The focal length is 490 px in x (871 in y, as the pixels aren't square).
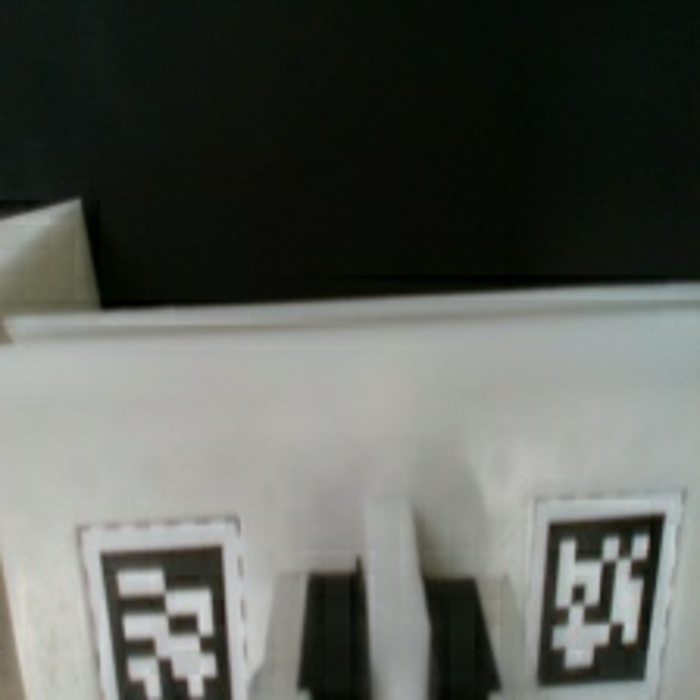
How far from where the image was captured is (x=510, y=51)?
12.3cm

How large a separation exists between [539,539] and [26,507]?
4.45 inches

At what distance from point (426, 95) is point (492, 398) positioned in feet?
0.153

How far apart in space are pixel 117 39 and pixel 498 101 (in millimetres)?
93

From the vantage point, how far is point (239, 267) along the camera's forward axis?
130 mm

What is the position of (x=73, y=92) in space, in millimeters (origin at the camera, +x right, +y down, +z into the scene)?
(-67, -34, 118)

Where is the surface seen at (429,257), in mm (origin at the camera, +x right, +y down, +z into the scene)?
(20, -13, 133)

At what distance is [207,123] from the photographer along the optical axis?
0.399 feet

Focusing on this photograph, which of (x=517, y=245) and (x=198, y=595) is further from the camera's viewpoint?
(x=517, y=245)

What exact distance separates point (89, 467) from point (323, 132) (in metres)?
0.068

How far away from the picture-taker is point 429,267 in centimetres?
13.3

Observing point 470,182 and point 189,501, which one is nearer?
point 189,501

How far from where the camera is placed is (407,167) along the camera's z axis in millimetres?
127

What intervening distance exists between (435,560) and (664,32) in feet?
0.308

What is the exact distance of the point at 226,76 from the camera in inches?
4.71

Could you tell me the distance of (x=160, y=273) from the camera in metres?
0.129

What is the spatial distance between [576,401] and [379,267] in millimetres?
52

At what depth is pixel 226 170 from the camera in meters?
0.124

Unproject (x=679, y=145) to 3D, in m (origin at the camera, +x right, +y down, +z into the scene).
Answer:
(0.086, -0.030, 0.131)

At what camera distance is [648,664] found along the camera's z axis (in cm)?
12.1
